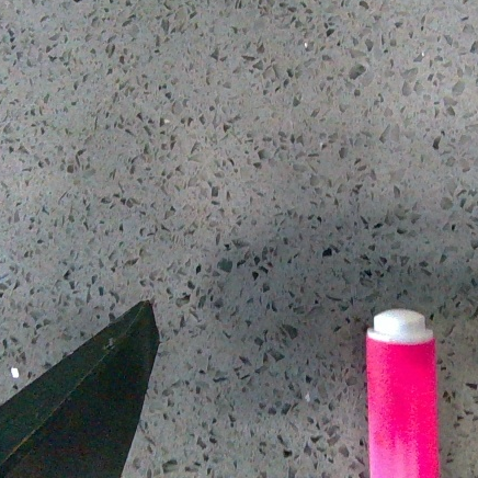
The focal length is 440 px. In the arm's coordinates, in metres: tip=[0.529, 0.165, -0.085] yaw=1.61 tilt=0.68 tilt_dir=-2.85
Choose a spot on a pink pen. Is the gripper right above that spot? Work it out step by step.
Pink pen: at (402, 401)
Where the gripper would land: (330, 317)
Error right in the image ~ 0.015 m
Error up in the image ~ -0.016 m
Image right, in the arm's axes = (cos(yaw), sin(yaw)) = (cos(1.61), sin(1.61)) = (-0.039, 0.999)
Image up, in the arm's axes = (-sin(yaw), cos(yaw)) = (-0.999, -0.039)
Move = error right * image right + error up * image up = 0.015 * (-0.039, 0.999) + (-0.016) * (-0.999, -0.039) = (0.015, 0.016) m
Target = tip + move = (0.529, 0.165) + (0.015, 0.016) = (0.544, 0.181) m
Distance to move = sqrt(0.015**2 + 0.016**2) = 0.022 m
Lined up (within 0.02 m)? 0.022 >= 0.02, so no
